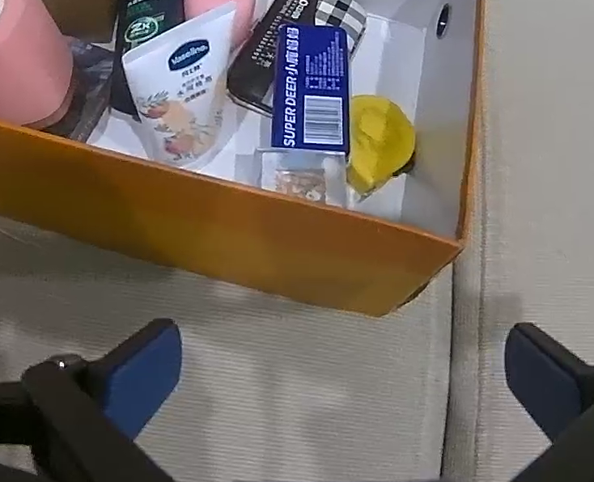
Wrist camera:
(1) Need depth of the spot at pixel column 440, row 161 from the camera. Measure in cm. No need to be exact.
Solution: 28 cm
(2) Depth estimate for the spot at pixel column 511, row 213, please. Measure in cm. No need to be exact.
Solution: 36 cm
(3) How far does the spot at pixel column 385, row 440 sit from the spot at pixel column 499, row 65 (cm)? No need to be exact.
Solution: 27 cm
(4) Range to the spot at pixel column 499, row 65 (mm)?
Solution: 401 mm
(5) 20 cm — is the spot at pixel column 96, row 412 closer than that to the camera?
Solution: Yes
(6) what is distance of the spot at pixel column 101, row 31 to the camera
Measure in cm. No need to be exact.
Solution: 33 cm
